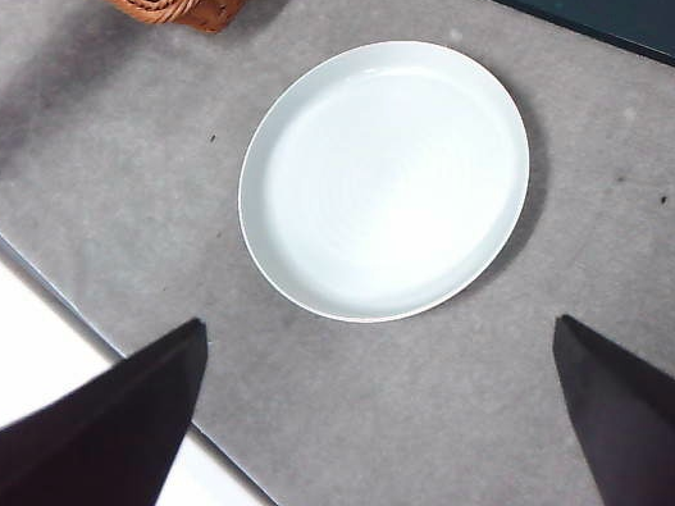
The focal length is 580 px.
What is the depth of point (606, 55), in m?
0.356
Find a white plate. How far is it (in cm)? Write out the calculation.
Pixel: (386, 169)
Opposite edges: (241, 181), (527, 181)
Span in the image = 527 - 241 = 286 px
True span ≈ 18.4 cm
Distance = focal length * true span / span in the image = 580 * 18.4 / 286 = 37.3 cm
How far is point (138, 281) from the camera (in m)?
0.400
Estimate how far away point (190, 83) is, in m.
0.452
